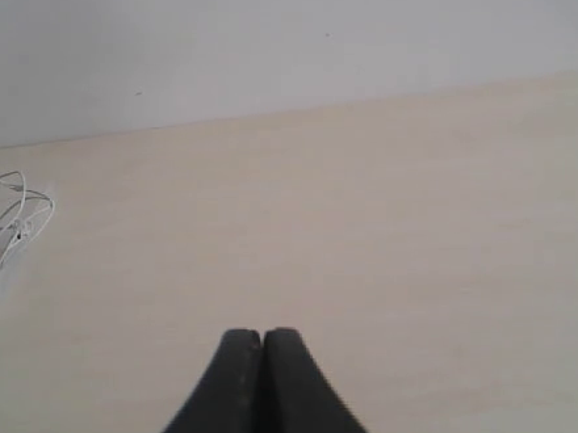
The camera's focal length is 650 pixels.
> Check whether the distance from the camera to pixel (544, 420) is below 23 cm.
No
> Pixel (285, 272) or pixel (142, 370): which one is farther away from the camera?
Pixel (285, 272)
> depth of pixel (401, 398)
Approximately 36.3 cm
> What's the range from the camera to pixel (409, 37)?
Approximately 67.1 cm
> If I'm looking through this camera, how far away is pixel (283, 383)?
Approximately 9.5 cm
